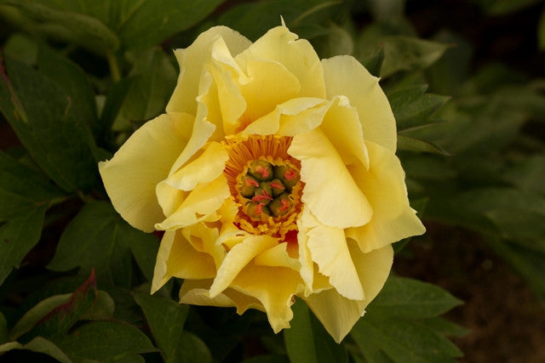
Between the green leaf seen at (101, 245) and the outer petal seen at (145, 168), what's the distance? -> Around 9.0 centimeters.
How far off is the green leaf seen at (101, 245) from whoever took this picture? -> 57.5 centimeters.
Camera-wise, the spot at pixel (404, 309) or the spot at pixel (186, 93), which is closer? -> The spot at pixel (186, 93) is closer to the camera.
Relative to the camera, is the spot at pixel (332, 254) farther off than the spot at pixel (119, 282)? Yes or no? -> no
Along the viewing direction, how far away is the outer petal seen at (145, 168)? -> Somewhere near 50.2 centimeters.
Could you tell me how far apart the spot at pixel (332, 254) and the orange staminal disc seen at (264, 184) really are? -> My estimate is 7.9 centimeters.
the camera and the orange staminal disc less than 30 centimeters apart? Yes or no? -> no
